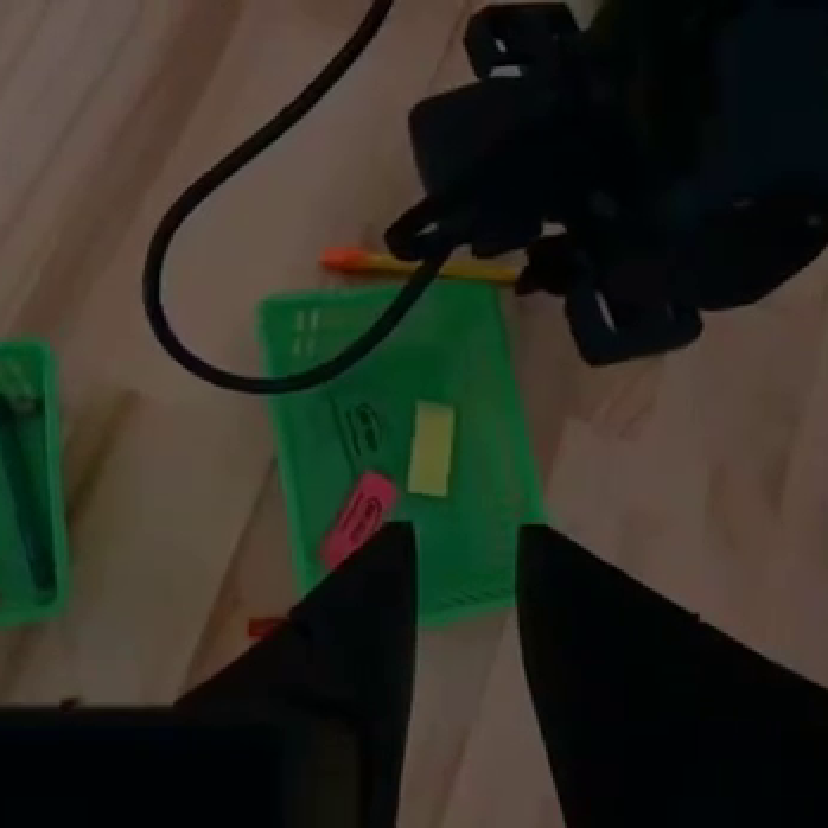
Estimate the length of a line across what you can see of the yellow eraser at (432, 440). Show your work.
Real size ≈ 4.7 cm
Edge pixels: (427, 494), (436, 404)
Apparent size = sqrt((436 - 427)^2 + (494 - 404)^2) = 90 px
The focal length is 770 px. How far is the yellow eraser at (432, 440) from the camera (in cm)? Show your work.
Distance = focal length * real size / apparent size = 770 * 4.7 / 90 = 40.2 cm
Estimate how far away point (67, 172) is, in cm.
39.0
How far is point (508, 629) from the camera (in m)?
0.39
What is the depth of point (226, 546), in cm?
37.0
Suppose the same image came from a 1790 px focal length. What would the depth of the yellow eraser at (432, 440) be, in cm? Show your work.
Distance = focal length * real size / apparent size = 1790 * 4.7 / 90 = 93.5 cm
